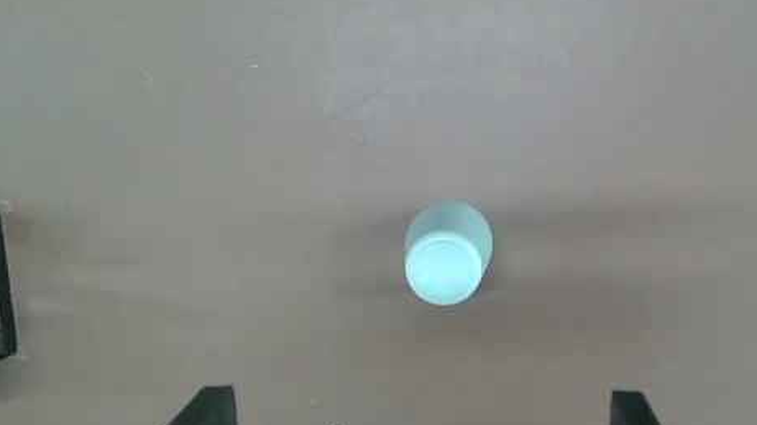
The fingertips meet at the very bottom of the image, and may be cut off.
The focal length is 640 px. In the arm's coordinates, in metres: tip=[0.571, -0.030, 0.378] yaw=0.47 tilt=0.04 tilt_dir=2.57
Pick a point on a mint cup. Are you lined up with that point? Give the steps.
Mint cup: pixel (447, 237)
Where the gripper would land: (464, 216)
Offset right in the picture ~ -0.012 m
Offset up in the picture ~ -0.008 m
Picture right, in the arm's axes = (cos(yaw), sin(yaw)) = (cos(0.47), sin(0.47)) = (0.892, 0.453)
Picture up, in the arm's axes = (-sin(yaw), cos(yaw)) = (-0.453, 0.892)
Move = offset right * picture right + offset up * picture up = -0.012 * (0.892, 0.453) + (-0.008) * (-0.453, 0.892) = (-0.007, -0.013) m
Goal = tip + move = (0.571, -0.030) + (-0.007, -0.013) = (0.564, -0.043) m
Distance to move = sqrt((-0.007)**2 + (-0.013)**2) = 0.015 m
Lined up (within 0.02 m)? 0.015 < 0.02, so yes
